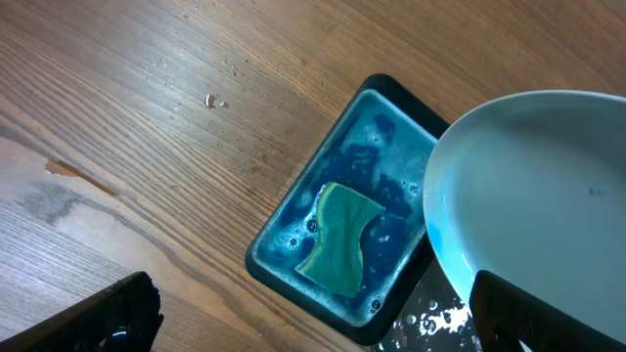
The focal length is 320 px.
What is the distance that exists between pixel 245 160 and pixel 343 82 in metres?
0.154

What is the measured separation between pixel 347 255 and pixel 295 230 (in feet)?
0.227

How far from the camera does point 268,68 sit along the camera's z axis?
0.377 metres

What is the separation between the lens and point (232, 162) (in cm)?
36.7

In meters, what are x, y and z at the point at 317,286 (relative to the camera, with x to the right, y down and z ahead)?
(0.004, 0.130, 0.376)

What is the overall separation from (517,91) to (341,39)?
0.845 feet

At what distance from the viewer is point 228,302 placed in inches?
14.33

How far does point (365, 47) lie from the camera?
0.399 meters

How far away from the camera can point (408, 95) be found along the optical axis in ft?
1.324

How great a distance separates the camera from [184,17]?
36.1 centimetres

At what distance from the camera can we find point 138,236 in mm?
348

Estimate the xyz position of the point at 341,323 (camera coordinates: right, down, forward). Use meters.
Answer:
(0.034, 0.177, 0.383)

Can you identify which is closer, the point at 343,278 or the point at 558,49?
the point at 343,278

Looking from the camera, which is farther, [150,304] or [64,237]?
[64,237]

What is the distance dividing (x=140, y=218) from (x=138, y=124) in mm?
104

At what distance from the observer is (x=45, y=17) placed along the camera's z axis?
336mm

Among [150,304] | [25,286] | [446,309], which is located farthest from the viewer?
[446,309]
